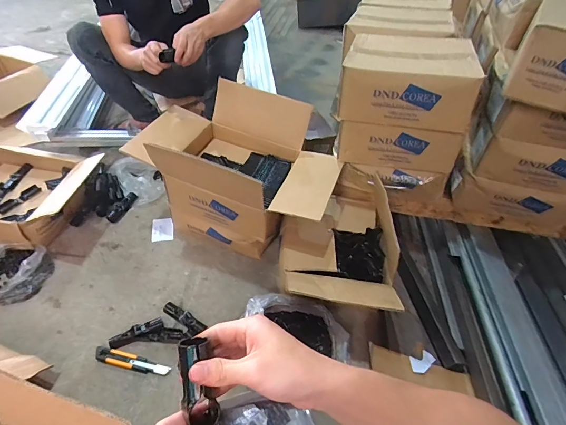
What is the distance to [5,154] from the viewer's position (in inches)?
44.04

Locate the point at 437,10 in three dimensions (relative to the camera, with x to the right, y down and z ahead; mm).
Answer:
(481, -631, 1058)

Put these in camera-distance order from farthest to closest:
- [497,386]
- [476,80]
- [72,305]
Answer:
[72,305]
[497,386]
[476,80]

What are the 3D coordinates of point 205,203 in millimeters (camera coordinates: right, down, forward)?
(-212, -24, 923)

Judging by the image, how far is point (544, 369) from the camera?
814 mm

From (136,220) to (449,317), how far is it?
0.999m

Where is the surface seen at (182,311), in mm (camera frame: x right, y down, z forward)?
(-269, 266, 907)

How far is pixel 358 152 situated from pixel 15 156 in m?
1.119

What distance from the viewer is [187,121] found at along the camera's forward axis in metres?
1.038

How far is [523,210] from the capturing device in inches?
38.01

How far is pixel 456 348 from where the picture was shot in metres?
0.851

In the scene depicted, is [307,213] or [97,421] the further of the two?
[307,213]

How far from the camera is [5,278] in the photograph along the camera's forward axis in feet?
3.113

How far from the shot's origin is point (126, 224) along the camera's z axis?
1113 mm

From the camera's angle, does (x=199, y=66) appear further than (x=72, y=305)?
Yes

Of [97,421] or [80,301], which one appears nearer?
[97,421]

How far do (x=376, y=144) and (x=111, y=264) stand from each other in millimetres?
833

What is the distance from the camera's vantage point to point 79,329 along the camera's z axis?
2.825ft

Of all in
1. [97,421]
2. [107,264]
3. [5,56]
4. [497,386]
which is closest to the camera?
[97,421]

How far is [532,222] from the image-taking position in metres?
1.030

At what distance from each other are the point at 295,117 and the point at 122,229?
0.657 metres

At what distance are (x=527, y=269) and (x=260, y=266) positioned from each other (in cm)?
78.6

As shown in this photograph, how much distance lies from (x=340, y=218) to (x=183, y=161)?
48.9 cm
